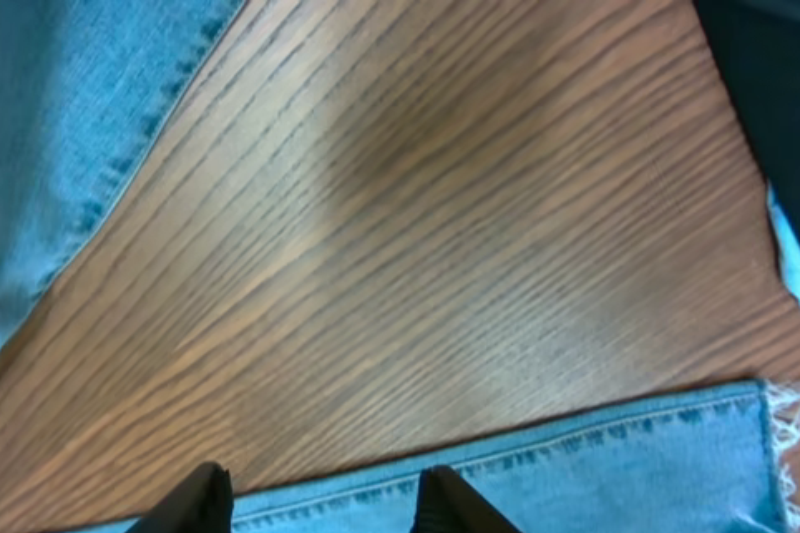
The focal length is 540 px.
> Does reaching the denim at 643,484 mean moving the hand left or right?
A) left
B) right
B
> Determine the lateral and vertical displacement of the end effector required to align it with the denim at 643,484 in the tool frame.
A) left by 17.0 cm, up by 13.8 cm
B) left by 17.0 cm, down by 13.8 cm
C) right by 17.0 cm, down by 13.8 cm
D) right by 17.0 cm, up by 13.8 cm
C
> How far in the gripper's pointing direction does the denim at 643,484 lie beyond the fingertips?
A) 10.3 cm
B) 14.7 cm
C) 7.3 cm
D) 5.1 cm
B
